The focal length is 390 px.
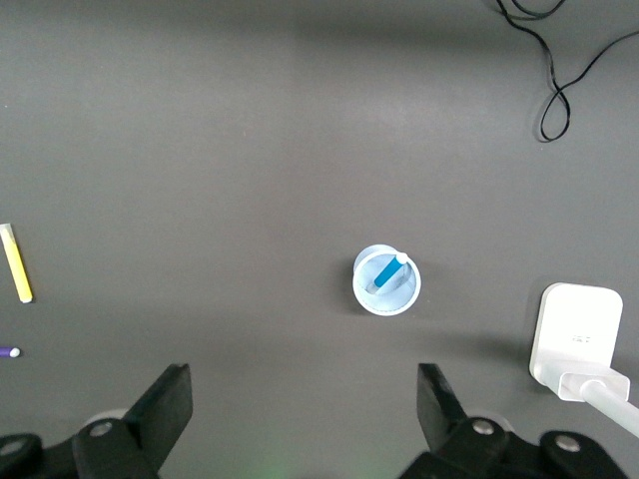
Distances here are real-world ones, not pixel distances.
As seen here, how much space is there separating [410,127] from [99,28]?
49.2 cm

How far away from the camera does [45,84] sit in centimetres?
59.0

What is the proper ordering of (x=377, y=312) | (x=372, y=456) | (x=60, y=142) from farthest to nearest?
(x=372, y=456), (x=60, y=142), (x=377, y=312)

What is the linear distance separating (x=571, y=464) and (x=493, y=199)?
0.555 metres

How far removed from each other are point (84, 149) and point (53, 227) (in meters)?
0.138

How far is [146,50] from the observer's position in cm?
57.8

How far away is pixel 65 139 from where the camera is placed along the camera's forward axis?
60.0 centimetres

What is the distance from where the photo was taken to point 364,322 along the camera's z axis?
24.52 inches

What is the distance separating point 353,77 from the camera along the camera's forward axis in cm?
57.4

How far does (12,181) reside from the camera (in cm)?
61.2

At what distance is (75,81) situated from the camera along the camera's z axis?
0.588 meters

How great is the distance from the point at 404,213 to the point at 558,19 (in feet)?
1.162

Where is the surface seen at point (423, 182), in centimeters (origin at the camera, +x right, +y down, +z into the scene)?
(15.5, -9.0, 59.1)

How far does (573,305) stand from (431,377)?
0.584 metres

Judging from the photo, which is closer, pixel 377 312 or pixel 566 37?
pixel 377 312

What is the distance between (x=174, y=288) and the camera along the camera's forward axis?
0.627 meters

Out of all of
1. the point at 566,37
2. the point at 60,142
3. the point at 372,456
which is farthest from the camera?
the point at 372,456

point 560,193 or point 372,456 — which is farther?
point 372,456

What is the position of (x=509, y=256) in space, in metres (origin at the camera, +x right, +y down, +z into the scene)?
(0.293, 0.025, 0.601)

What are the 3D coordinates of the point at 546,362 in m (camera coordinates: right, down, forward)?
(0.351, 0.190, 0.598)

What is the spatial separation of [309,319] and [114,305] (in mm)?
323

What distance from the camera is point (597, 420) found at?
633 millimetres

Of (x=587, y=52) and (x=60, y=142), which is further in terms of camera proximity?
(x=60, y=142)
